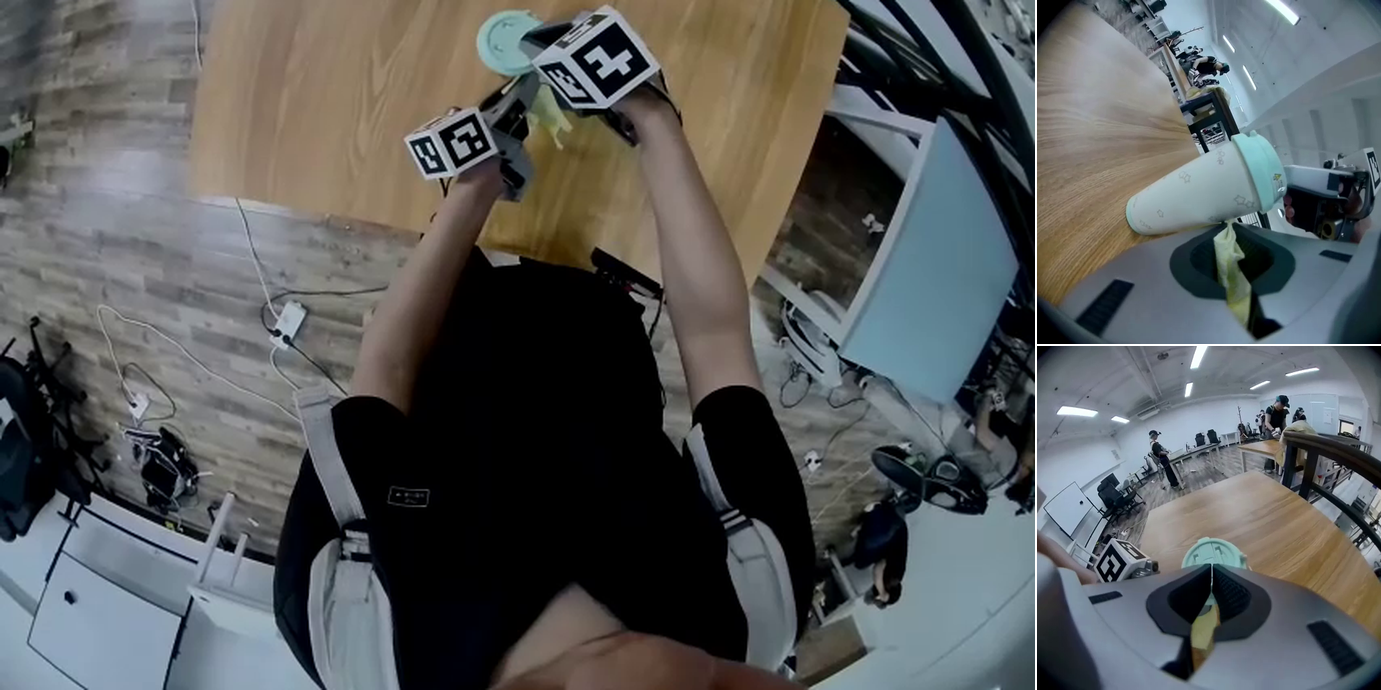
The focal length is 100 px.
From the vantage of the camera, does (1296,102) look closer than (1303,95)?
No

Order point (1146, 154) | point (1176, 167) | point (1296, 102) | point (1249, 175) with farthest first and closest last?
1. point (1296, 102)
2. point (1176, 167)
3. point (1146, 154)
4. point (1249, 175)

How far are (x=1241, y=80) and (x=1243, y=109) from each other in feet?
4.556

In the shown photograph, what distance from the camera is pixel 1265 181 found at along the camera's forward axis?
64mm

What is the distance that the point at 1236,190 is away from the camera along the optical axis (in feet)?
0.238

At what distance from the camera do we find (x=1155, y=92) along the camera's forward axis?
0.298m

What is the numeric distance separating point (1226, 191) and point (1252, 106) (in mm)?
5235

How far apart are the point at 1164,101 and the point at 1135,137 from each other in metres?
0.275

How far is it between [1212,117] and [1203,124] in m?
0.072

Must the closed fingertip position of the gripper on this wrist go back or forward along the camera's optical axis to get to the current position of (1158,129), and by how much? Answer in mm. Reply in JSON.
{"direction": "forward", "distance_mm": 158}

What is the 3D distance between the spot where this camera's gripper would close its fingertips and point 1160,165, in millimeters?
198

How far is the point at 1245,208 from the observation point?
7.5 cm

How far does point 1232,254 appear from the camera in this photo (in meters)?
0.075

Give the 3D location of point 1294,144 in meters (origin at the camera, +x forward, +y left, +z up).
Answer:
(2.937, -3.182, 1.054)

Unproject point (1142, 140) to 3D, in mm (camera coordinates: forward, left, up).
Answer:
(197, 143, 65)

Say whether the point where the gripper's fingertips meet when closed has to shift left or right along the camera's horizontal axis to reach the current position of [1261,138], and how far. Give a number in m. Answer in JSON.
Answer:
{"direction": "right", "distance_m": 0.020}

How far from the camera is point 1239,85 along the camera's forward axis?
12.020 ft

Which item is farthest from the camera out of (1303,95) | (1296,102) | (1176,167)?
(1296,102)

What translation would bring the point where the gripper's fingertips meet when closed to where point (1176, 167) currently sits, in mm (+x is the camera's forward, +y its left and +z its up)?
(189, 119, 66)

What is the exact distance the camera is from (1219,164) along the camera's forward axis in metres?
0.080

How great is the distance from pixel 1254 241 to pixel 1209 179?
0.206ft

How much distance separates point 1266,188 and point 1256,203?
15 millimetres

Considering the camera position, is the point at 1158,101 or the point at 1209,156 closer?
the point at 1209,156

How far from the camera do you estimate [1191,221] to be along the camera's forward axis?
0.089m

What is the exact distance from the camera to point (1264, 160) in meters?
0.067

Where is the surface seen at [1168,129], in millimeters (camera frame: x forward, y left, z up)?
(325, 137, 142)
